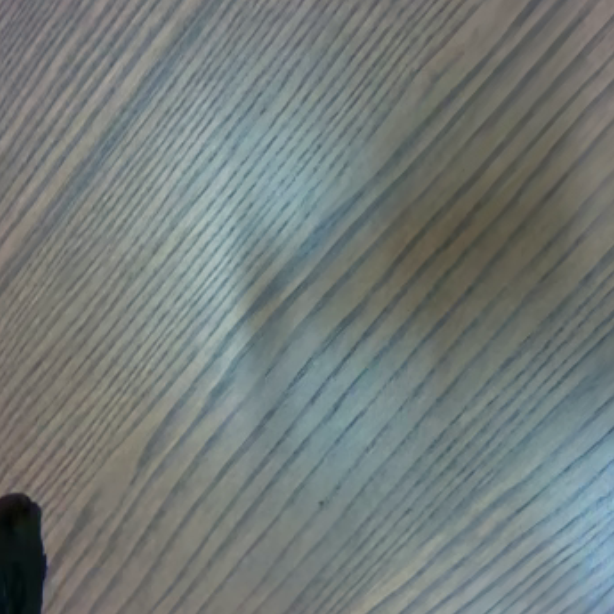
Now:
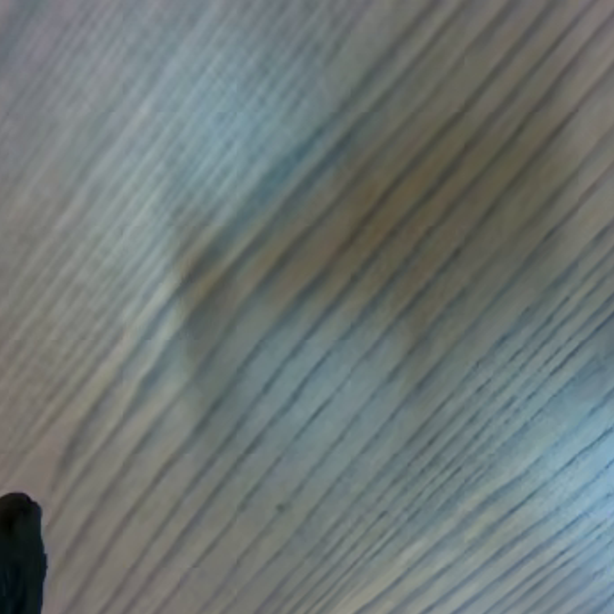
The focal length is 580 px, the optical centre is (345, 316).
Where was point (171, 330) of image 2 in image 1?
[236, 350]
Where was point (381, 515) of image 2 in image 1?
[406, 511]
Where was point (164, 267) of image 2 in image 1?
[233, 299]
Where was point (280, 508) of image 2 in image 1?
[320, 503]
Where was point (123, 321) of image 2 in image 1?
[198, 342]
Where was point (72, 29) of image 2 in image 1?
[171, 115]
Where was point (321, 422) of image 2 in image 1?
[356, 429]
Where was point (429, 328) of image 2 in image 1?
[447, 351]
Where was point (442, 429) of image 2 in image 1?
[458, 437]
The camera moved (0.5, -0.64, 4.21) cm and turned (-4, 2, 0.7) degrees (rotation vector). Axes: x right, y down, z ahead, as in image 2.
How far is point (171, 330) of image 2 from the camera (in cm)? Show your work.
In image 1: (236, 350)
Lens distortion: small
Corrected for the turn = (236, 350) rotated by (4, -2, -0.7) degrees = (215, 311)
Parallax in x = 215 - 171 = 44 px
Pixels from centre = 215 - 345 = -130 px
Depth = (focal length * move right - pixels from centre * move ahead) / parallax = (580 * 0.5 - (-130) * 4.21) / 44 = (290 - (-547.3)) / 44 = 837.3 / 44 = 19.0 cm
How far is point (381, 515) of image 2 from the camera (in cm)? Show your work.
In image 1: (406, 511)
Lens distortion: small
Corrected for the turn = (406, 511) rotated by (4, -2, -0.7) degrees = (387, 466)
Parallax in y = 466 - 515 = -49 px
Pixels from centre = 466 - 316 = 150 px
Depth = (focal length * move down - pixels from centre * move ahead) / parallax = (580 * (-0.64) - 150 * 4.21) / (-49) = (-371.2 - 631.5) / (-49) = -1002.7 / (-49) = 20.5 cm
